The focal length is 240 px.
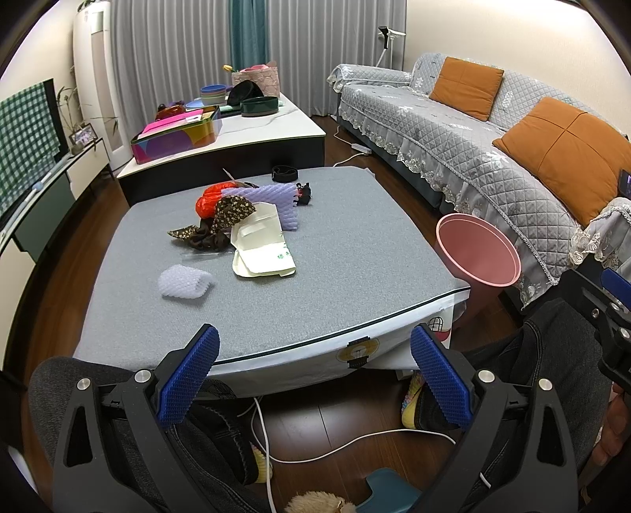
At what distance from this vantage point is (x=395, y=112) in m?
1.018

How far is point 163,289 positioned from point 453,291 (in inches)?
18.64

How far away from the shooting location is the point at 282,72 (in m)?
1.777

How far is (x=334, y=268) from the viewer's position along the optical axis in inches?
15.46

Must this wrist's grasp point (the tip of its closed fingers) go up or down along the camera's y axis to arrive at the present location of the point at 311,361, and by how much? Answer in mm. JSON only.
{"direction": "down", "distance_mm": 104}

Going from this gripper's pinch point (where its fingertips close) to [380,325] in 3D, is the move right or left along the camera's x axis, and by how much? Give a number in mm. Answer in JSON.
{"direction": "right", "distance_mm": 90}

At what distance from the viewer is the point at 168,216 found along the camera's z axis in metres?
0.492

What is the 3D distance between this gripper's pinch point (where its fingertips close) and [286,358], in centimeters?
19.3

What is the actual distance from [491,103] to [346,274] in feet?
4.851

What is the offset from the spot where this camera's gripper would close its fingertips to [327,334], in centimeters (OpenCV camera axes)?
(1.5, 6.7, 18.2)

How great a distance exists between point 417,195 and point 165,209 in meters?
1.094

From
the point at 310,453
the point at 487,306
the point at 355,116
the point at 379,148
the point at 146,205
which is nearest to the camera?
the point at 310,453

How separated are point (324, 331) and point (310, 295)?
63mm

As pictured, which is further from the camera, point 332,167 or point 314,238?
point 332,167

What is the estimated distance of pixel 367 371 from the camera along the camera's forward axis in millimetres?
555

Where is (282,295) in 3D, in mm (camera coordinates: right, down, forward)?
(-49, 56, 356)

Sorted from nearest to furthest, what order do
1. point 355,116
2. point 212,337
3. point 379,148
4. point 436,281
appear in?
point 212,337
point 436,281
point 379,148
point 355,116

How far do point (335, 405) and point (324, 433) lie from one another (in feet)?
0.247

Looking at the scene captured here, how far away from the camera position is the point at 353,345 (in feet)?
1.034

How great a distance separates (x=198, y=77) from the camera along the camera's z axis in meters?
1.560

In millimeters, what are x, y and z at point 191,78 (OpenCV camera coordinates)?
(-1134, -1625, 1541)

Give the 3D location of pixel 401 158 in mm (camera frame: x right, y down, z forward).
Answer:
(407, -473, 1048)

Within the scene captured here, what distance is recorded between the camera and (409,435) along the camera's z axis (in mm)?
425

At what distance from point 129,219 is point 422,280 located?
68.8 centimetres

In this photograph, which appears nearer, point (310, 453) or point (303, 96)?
point (310, 453)

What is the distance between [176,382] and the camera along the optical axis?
69 mm

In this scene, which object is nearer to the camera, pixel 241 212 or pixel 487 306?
pixel 241 212
